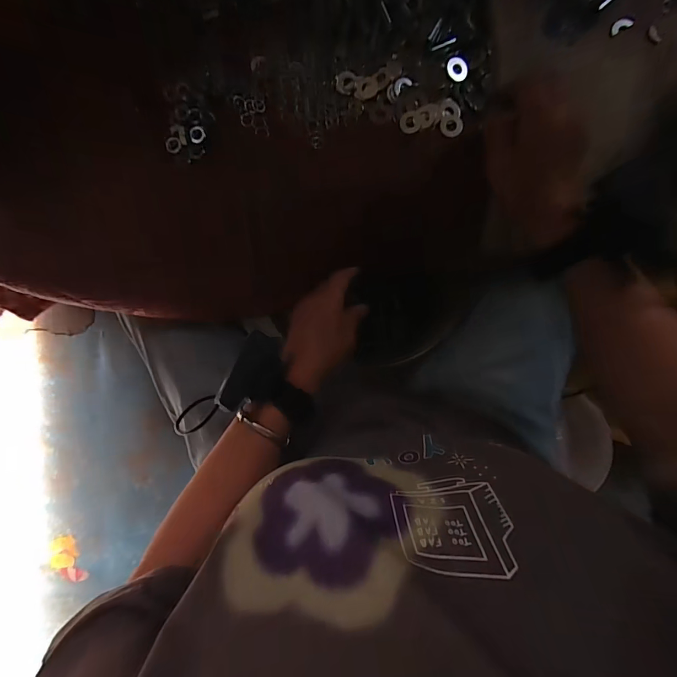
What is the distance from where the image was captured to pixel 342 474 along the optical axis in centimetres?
25.1

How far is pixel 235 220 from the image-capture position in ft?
1.260

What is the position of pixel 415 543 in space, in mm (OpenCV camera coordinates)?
(43, 114, 204)

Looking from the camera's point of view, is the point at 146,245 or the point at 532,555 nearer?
the point at 532,555

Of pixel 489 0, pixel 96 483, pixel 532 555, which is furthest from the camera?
pixel 96 483

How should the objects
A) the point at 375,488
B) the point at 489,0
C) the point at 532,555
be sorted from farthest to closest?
the point at 489,0 → the point at 375,488 → the point at 532,555

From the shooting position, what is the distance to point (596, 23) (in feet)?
1.144

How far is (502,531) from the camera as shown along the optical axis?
20.5 cm

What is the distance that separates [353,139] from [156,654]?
41.4cm

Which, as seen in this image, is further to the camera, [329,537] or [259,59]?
[259,59]

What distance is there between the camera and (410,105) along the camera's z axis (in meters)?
0.361

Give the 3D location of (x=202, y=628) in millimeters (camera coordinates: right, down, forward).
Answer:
(-70, 149, 190)

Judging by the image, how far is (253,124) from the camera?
365 mm

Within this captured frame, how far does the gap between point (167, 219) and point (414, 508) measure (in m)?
0.350

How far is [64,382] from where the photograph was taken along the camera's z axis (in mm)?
860

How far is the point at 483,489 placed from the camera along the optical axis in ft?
0.753

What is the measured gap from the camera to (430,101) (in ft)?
1.175

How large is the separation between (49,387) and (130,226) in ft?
2.296

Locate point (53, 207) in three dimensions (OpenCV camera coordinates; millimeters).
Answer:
(-269, -124, 348)

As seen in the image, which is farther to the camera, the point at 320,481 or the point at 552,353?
the point at 552,353

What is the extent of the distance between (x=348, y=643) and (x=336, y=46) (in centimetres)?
47.8

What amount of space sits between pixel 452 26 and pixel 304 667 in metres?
0.509
